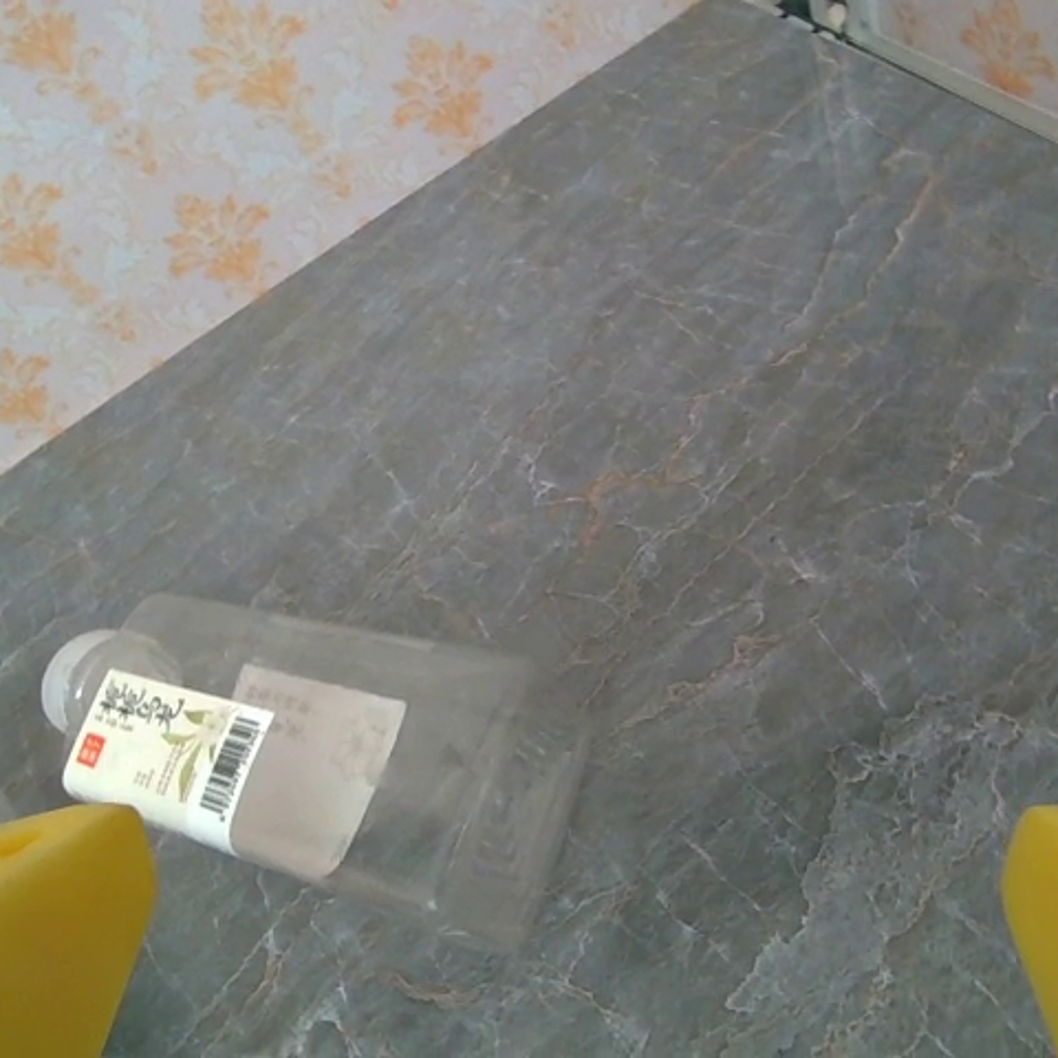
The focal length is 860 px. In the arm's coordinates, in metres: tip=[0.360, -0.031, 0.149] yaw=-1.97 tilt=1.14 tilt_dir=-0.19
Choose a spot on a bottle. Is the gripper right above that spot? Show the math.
Bottle: pixel (386, 770)
Where the gripper would land: (822, 1005)
Gap right in the image ≈ -0.087 m
Gap up in the image ≈ 0.049 m
Image right, in the arm's axes = (cos(yaw), sin(yaw)) = (cos(-1.97), sin(-1.97)) = (-0.389, -0.921)
Image up, in the arm's axes = (-sin(yaw), cos(yaw)) = (0.921, -0.389)
Move = gap right × image right + gap up × image up = -0.087 × (-0.389, -0.921) + 0.049 × (0.921, -0.389) = (0.079, 0.061) m
Goal = tip + move = (0.360, -0.031) + (0.079, 0.061) = (0.439, 0.030) m
Length of the move = √(0.079² + 0.061²) = 0.100 m
Lined up (within 0.02 m)? 0.100 ≥ 0.02, so no
